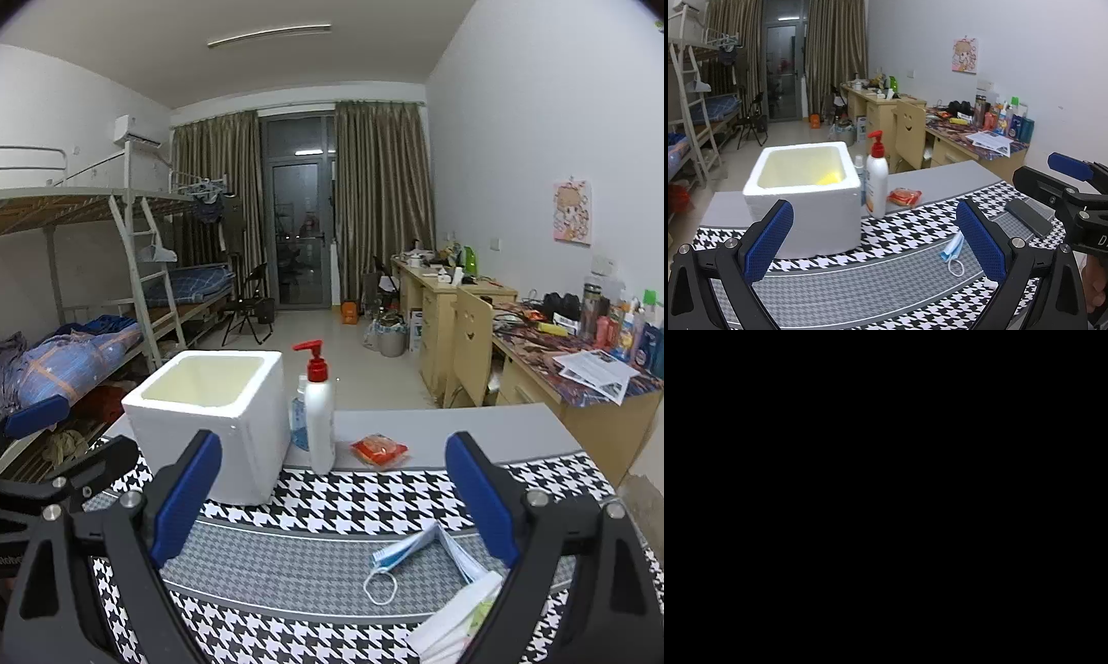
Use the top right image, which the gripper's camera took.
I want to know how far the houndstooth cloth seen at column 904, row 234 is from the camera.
385 mm
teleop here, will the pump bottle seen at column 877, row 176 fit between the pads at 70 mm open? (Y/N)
Y
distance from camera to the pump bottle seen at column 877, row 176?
388 mm
